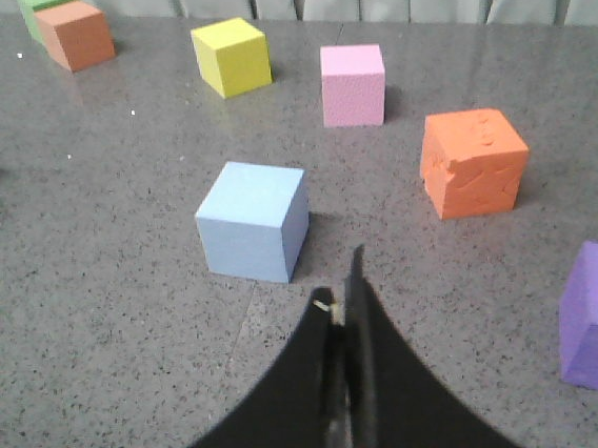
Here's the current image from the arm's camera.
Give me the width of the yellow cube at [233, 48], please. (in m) 0.082 meters.
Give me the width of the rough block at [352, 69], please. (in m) 0.059 meters.
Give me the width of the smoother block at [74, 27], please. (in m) 0.082 meters.
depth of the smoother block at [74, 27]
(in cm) 61.1 centimeters.
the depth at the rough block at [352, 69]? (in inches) 19.2 inches.
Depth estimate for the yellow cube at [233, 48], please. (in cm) 54.4 centimeters.
